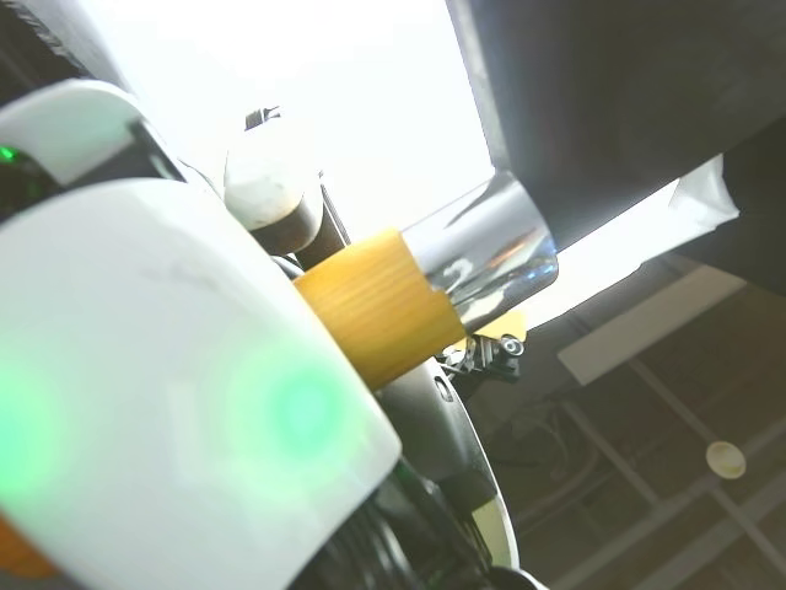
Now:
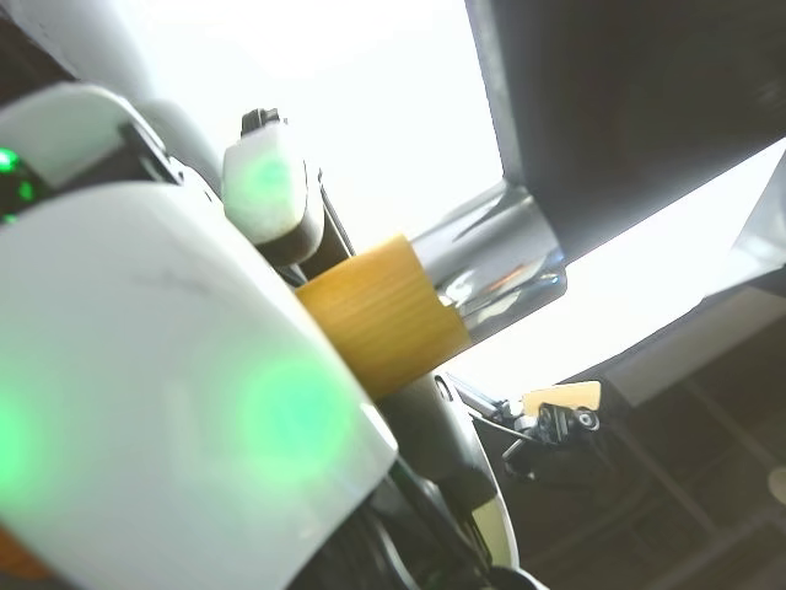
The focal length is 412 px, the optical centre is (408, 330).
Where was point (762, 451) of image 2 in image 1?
[699, 427]
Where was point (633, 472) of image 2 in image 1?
[583, 449]
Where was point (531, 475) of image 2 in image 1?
hidden
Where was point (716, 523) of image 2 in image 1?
[657, 494]
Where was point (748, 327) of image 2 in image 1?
[691, 310]
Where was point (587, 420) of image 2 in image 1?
[512, 347]
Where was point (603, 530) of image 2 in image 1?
[555, 505]
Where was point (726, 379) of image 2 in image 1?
[670, 359]
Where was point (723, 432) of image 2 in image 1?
[667, 409]
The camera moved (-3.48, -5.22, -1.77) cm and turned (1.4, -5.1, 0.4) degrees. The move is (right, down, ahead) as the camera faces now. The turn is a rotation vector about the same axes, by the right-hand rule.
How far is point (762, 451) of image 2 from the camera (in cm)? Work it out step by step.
Same point in image 1: (699, 427)
Lens distortion: too large to triangulate
Depth ≈ 185.4 cm
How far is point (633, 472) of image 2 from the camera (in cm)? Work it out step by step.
Same point in image 1: (583, 449)
Lens distortion: small
Without the rotation = (583, 449) rotated by (-1.4, 5.1, -0.4) degrees = (631, 464)
Parallax in y = 464 - 472 = -8 px, too small to triangulate
Depth ≈ 203.5 cm
